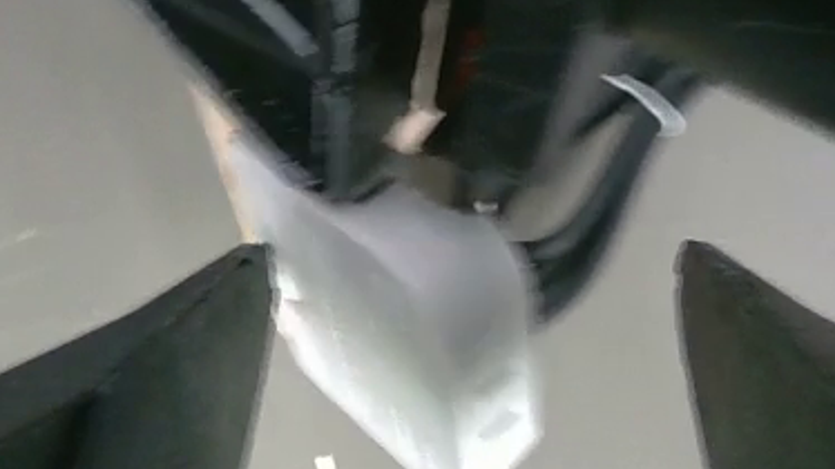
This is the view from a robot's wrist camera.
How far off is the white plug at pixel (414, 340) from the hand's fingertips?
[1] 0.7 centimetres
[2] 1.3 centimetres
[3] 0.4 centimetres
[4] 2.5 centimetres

4

